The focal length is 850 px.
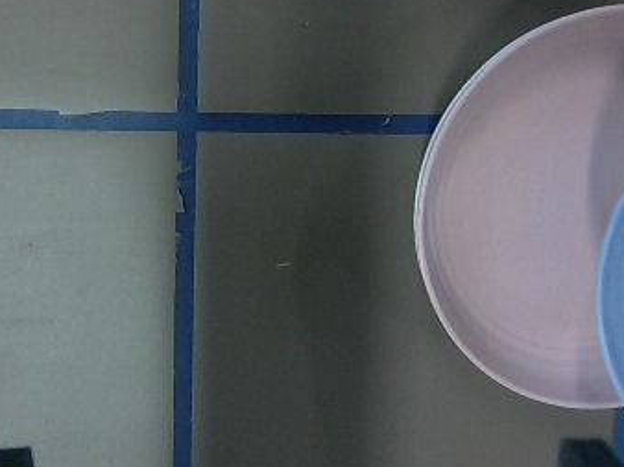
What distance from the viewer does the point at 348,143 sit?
438 mm

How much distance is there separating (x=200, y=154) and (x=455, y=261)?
142 mm

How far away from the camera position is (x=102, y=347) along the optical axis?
0.45 m

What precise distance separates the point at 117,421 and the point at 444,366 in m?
0.18

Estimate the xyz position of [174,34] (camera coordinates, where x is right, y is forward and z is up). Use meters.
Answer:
(-0.068, 0.412, 0.099)

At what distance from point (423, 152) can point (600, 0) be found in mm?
117

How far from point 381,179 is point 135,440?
0.19m

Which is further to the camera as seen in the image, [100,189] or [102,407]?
[102,407]

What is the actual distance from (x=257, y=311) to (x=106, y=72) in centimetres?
14.7

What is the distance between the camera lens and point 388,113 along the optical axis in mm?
437

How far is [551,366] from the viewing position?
46.9 centimetres

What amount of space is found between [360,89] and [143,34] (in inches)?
4.45

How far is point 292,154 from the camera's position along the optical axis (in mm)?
436

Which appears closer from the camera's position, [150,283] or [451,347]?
[150,283]

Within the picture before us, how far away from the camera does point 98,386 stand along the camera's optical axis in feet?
1.49

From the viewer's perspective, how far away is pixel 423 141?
1.454ft

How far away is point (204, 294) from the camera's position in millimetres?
448

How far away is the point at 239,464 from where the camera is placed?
47.5cm

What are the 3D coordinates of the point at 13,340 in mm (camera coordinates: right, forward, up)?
(-155, 440, -56)

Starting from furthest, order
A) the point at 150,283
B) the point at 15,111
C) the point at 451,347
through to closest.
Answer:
the point at 451,347 > the point at 150,283 > the point at 15,111

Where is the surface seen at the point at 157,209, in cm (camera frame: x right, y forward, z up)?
(-7.9, 43.4, 1.2)

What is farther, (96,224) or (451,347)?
(451,347)

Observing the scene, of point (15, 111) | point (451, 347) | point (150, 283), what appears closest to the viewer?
point (15, 111)
